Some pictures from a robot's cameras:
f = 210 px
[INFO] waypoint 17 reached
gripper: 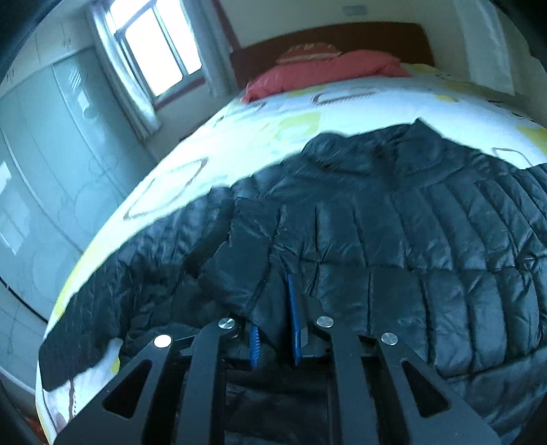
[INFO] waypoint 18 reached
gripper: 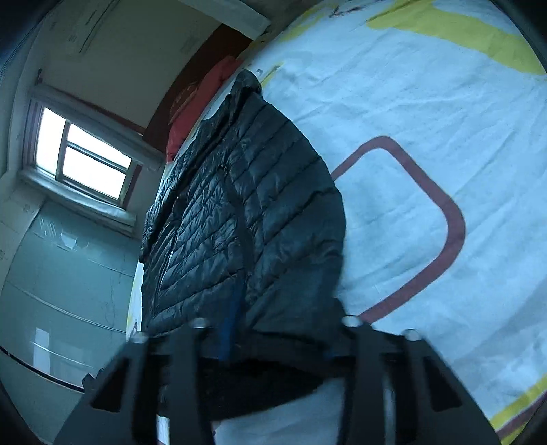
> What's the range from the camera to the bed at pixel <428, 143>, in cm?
8.5
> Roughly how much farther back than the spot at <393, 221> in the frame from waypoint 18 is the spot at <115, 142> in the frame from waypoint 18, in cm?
133.9
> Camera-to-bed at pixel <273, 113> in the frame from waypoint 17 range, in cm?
63.6
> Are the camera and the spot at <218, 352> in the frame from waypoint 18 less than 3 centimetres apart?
no
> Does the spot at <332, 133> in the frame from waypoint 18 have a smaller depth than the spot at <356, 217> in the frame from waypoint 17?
yes
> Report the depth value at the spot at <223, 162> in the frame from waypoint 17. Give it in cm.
44.4
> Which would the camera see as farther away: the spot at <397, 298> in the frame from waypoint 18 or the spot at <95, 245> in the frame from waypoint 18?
spot at <95, 245> in the frame from waypoint 18
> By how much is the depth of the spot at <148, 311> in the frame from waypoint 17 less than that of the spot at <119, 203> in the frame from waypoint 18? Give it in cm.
194.9
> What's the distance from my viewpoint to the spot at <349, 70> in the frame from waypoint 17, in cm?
75.5
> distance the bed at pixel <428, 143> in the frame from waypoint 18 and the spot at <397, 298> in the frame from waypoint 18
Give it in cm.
8.2
